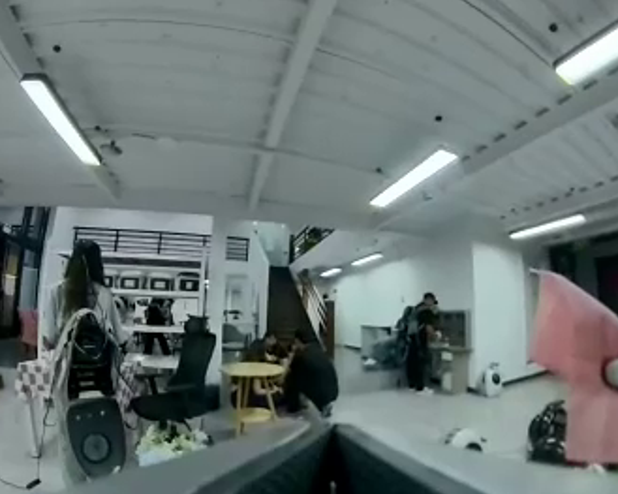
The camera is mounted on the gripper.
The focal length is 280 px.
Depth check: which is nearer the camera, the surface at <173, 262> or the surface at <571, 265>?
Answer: surface at <173, 262>
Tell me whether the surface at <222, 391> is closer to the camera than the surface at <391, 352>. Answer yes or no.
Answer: yes
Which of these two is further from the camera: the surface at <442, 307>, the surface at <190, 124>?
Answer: surface at <442, 307>
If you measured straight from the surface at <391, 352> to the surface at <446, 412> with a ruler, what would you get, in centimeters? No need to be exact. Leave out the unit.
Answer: 170
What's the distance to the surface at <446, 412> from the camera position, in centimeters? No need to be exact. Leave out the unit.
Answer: 286
